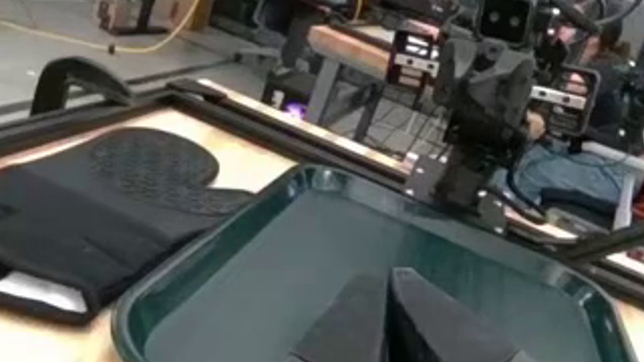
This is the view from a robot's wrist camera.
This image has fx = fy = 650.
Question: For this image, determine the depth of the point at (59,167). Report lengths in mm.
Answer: Estimated at 508mm.

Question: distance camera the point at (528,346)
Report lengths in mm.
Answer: Estimated at 532mm.

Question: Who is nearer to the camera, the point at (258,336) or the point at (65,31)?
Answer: That would be the point at (258,336).

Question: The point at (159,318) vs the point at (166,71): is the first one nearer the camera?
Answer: Yes.

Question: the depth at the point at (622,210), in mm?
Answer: 2240mm, roughly.

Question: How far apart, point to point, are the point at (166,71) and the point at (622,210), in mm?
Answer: Approximately 3071mm.

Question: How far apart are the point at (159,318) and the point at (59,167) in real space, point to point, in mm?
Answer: 185mm

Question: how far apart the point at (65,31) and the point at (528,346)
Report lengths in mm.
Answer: Just about 4414mm.

